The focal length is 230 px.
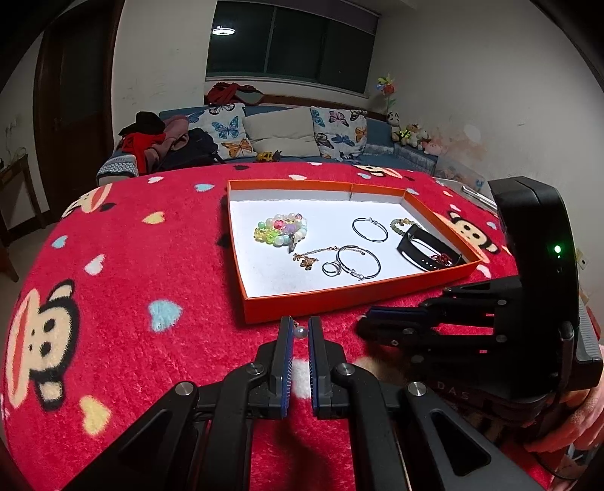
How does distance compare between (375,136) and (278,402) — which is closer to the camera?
(278,402)

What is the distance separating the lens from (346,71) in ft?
7.104

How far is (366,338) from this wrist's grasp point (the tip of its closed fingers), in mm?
67

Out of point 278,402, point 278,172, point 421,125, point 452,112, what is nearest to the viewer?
point 278,402

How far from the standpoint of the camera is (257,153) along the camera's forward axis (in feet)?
4.948

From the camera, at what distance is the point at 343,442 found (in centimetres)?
10.8

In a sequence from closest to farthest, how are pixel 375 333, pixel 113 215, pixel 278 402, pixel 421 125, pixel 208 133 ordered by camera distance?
pixel 278 402
pixel 375 333
pixel 113 215
pixel 208 133
pixel 421 125

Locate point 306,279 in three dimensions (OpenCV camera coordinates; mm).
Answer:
(3, 15, 206)

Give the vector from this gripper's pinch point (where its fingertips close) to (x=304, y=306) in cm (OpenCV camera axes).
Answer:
(0.1, -0.4, 3.5)

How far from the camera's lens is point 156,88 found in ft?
3.655

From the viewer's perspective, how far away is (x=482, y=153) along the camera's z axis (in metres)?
1.445

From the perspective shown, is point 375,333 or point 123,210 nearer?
point 375,333

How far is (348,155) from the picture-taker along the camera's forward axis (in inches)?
71.98

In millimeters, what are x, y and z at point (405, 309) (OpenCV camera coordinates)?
(75, 34, 157)

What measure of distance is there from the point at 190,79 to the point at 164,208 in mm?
1769

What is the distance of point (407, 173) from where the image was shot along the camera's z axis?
0.572m

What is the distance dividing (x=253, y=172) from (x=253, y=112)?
1468mm

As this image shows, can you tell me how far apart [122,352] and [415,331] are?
20.8cm

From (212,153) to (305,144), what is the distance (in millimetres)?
806

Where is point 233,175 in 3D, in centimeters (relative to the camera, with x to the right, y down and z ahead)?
(-12.1, -15.2, 37.2)

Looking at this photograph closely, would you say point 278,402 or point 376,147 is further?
point 376,147

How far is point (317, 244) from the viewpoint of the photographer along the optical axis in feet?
0.813

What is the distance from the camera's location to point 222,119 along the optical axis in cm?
133.8

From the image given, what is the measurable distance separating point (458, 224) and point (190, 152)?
1335 millimetres

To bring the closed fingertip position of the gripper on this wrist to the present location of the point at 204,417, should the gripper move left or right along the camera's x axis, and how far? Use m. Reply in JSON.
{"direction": "left", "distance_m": 0.033}

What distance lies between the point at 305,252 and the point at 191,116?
1600mm

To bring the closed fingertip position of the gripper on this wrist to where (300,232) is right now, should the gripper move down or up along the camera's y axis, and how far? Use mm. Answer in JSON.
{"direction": "up", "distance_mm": 67}
